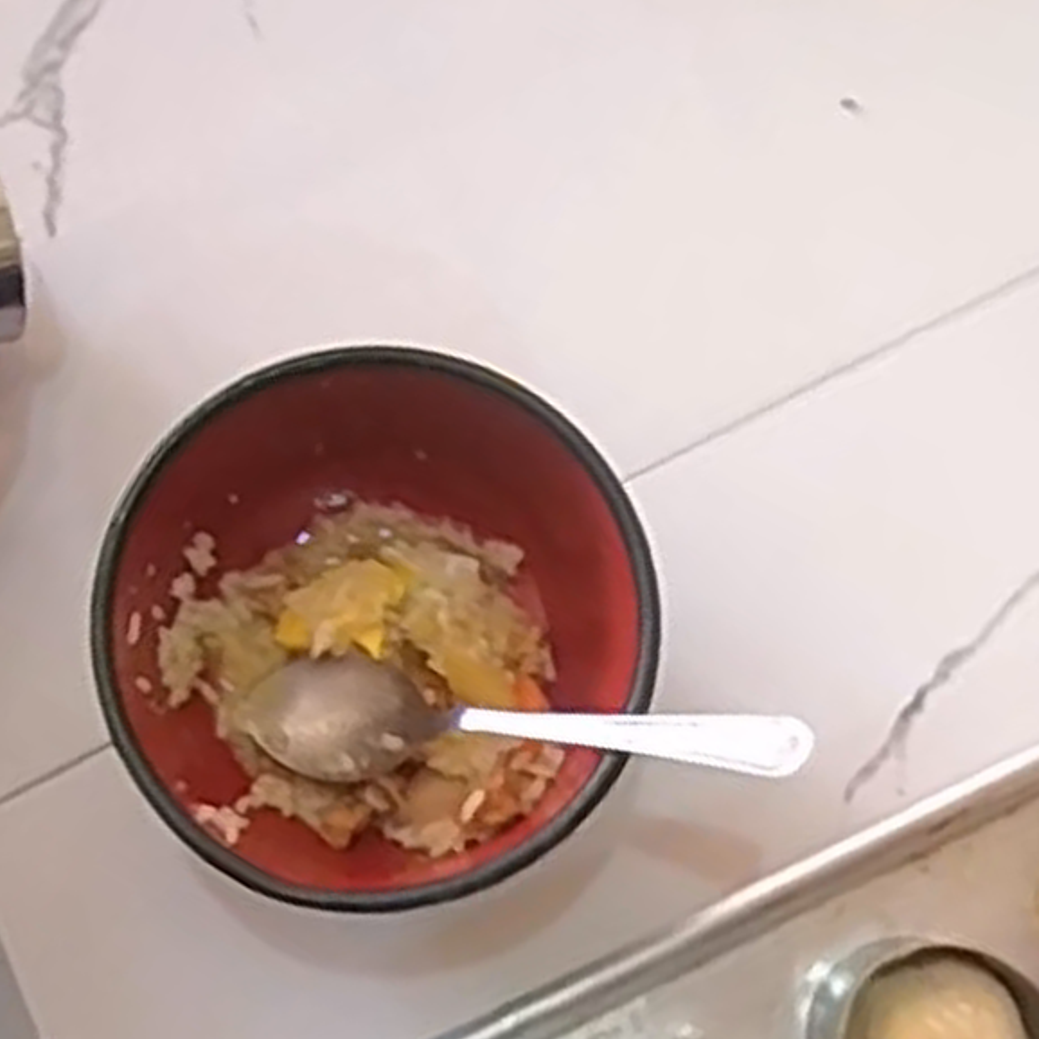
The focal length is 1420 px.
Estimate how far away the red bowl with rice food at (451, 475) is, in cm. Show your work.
Opposite edges: (90, 629), (662, 629)
Physical span parallel to the image plane ≈ 16.1 cm
Apparent span = 662 − 90 = 572 px
Depth = focal length × physical span / apparent span = 1420 × 16.1 / 572 = 40.0 cm
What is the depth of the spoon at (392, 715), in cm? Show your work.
Opposite edges: (241, 715), (799, 719)
Physical span parallel to the image plane ≈ 14.7 cm
Apparent span = √((799 − 241)² + (719 − 715)²) = 558 px
Depth = focal length × physical span / apparent span = 1420 × 14.7 / 558 = 37.4 cm
